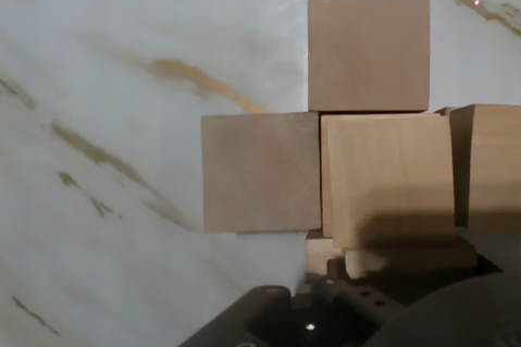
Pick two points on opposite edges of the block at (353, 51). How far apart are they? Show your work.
True span ~ 5.8 cm
Edge pixels: (309, 51), (429, 51)
Apparent span = 429 - 309 = 120 px
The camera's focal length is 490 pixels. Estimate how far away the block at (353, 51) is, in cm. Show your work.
Depth = focal length * true span / apparent span = 490 * 5.8 / 120 = 23.7 cm
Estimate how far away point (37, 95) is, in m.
0.30
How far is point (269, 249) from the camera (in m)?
0.30
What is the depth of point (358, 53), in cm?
23.7
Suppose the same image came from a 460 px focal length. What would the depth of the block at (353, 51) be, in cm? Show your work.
Depth = focal length * true span / apparent span = 460 * 5.8 / 120 = 22.2 cm
